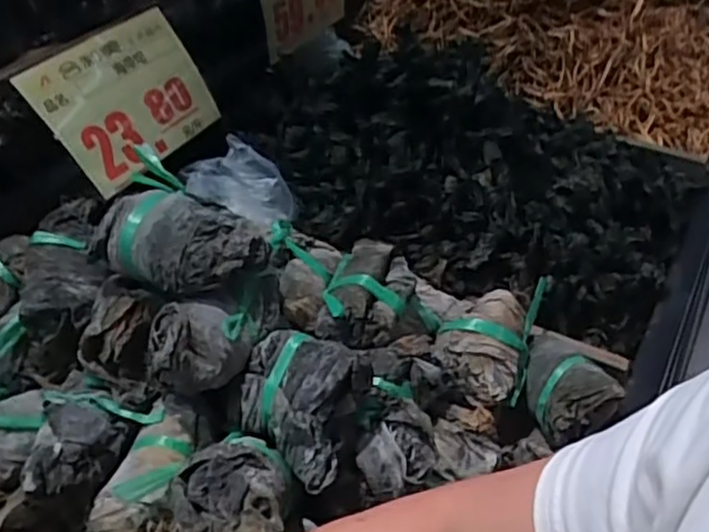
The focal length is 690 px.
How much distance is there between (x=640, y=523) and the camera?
256mm

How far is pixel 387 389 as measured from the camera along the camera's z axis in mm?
547

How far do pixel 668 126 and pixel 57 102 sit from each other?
28.61 inches

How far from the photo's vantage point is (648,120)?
0.89m

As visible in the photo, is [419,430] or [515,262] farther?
[515,262]

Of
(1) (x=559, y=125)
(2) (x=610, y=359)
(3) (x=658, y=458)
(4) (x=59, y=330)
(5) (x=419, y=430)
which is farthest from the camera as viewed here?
(1) (x=559, y=125)

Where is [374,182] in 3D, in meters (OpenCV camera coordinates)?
(0.022, -0.090, 0.749)

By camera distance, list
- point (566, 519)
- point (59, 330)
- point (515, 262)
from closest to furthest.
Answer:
point (566, 519) < point (59, 330) < point (515, 262)

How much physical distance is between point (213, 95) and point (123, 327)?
1.251ft

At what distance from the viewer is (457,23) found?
3.239 ft

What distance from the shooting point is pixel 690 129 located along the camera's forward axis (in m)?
0.90

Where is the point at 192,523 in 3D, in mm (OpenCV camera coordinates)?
(-105, 167, 450)

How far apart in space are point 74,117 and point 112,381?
28.0 cm

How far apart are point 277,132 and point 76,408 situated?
0.42 meters

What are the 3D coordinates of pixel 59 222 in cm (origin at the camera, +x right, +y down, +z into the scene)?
(-26.4, -3.9, 62.4)

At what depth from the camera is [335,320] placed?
569 mm

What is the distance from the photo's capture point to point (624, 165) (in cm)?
81.1

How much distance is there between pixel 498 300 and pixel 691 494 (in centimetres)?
40.5

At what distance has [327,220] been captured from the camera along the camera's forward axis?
76.1 cm

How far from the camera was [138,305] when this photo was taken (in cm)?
55.0

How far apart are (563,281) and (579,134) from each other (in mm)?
258

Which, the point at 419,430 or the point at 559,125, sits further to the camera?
the point at 559,125
